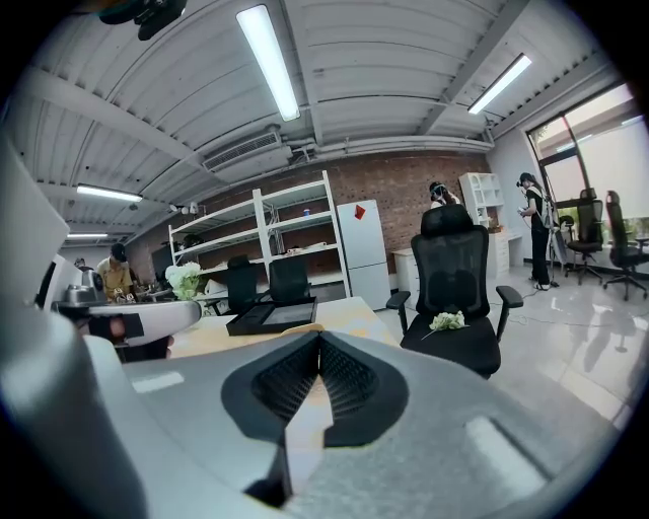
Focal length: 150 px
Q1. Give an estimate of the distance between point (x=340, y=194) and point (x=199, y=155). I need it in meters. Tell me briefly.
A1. It comes to 2.38 meters.

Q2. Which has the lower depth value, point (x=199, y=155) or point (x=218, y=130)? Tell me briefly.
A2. Pretty sure it's point (x=218, y=130).

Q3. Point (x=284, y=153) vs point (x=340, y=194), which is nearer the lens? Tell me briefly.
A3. I'd say point (x=284, y=153).

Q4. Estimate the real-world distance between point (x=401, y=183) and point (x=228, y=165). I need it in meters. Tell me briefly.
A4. Roughly 2.83 meters.

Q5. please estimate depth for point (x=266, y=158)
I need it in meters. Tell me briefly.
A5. 2.03 meters from the camera.

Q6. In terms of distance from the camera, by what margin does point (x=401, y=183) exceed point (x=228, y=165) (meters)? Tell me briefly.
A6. 0.33 meters more distance.

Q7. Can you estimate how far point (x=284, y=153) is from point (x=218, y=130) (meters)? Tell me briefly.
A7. It's about 1.00 meters.

